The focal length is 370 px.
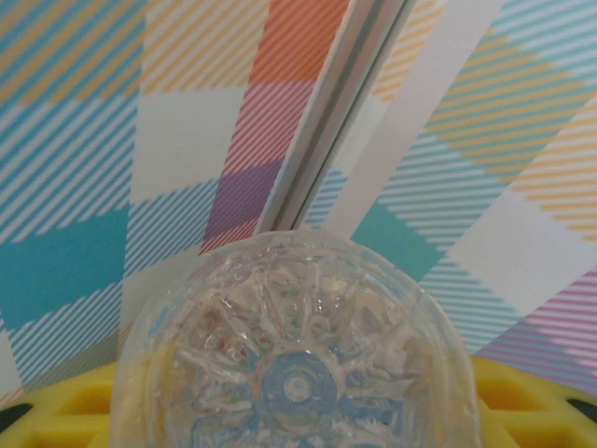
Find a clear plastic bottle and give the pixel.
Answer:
(297, 374)

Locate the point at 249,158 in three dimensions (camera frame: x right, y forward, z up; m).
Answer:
(-0.040, 0.337, 0.062)

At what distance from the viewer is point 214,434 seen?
70mm

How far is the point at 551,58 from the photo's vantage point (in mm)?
257

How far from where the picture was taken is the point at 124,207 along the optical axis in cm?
25.9

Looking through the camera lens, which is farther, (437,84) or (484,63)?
(437,84)

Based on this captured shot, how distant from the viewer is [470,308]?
14.17 inches

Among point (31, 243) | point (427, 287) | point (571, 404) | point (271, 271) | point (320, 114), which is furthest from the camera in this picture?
point (427, 287)

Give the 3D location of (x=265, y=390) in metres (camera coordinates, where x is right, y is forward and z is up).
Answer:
(-0.006, 0.073, -0.033)

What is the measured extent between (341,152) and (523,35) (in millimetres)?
182

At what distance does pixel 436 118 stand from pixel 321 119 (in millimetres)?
105

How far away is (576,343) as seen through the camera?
310 mm

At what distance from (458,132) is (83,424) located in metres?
0.328

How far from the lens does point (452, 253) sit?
35.2cm

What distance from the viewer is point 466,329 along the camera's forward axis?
0.370 m

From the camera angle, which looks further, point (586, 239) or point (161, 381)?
point (586, 239)

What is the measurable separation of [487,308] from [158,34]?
0.352 metres

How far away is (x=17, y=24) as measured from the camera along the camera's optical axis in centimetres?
14.3
